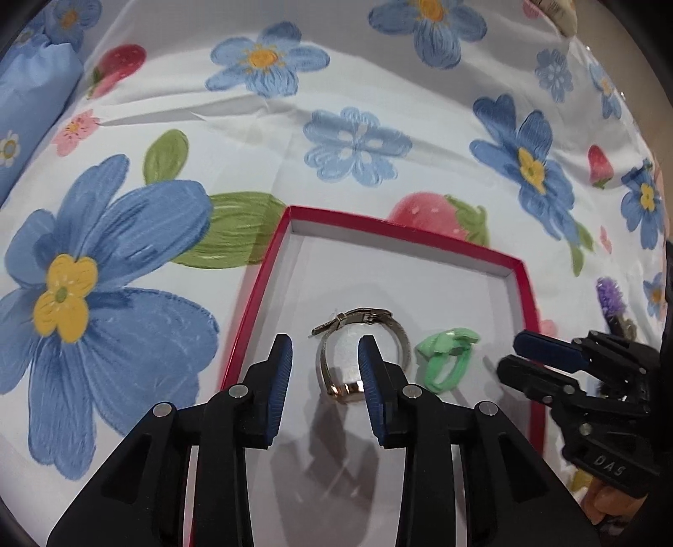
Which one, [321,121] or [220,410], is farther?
[321,121]

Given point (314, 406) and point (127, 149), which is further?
point (127, 149)

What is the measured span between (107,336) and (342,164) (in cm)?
24.9

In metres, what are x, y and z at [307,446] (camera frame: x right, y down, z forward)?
(-0.010, 0.098, 0.126)

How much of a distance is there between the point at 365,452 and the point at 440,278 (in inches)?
5.57

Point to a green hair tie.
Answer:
(446,358)

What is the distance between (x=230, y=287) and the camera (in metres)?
0.162

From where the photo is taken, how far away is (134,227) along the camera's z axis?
0.532 feet

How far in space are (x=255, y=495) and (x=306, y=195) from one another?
22.7 cm

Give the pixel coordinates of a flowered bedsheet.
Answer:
(358, 97)

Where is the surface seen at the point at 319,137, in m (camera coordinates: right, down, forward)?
(-0.005, -0.142, 0.237)

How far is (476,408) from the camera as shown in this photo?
0.063m

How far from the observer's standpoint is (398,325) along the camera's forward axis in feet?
0.538

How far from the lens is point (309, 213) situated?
19.1 centimetres

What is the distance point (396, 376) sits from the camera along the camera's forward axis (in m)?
0.088

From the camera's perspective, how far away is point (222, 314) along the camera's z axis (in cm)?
15.3

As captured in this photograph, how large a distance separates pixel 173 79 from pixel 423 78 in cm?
32.5

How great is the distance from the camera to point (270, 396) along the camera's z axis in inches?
3.12

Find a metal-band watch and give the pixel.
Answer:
(332, 368)

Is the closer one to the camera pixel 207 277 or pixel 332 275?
pixel 207 277

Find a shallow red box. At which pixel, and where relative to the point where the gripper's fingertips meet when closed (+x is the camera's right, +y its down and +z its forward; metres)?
(528, 303), offset (0.172, -0.012, 0.037)
